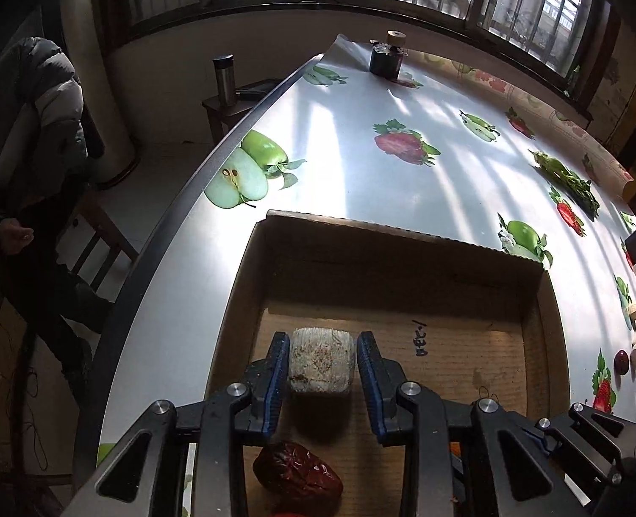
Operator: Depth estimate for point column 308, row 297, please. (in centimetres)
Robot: Around 15.3 centimetres.
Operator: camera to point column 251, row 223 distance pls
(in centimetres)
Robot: That's 17.6 centimetres.
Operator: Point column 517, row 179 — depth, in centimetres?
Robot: 25.0 centimetres.
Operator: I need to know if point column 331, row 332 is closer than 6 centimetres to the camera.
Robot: No.
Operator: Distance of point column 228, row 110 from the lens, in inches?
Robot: 31.8 inches.
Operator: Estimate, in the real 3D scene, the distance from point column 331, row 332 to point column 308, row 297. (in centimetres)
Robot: Estimated: 4.3 centimetres.
